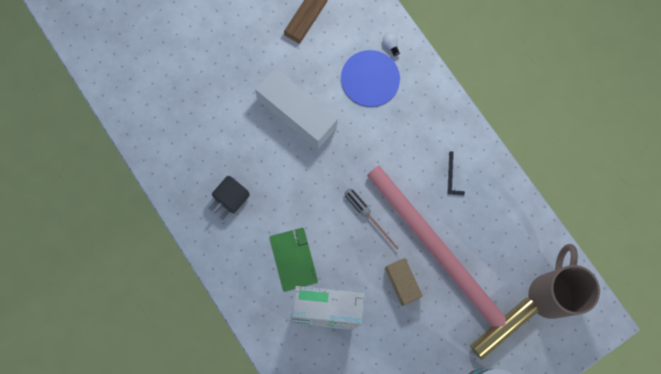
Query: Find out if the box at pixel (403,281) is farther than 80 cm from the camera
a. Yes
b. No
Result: a
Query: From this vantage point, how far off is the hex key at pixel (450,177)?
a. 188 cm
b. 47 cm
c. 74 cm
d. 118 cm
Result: d
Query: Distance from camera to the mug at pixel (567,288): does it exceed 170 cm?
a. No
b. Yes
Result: a
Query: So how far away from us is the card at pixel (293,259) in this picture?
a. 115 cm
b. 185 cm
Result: a
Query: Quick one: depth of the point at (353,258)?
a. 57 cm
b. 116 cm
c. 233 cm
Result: b
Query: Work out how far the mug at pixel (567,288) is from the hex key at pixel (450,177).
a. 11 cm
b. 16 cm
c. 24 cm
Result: c
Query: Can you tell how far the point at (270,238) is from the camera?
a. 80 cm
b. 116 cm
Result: b
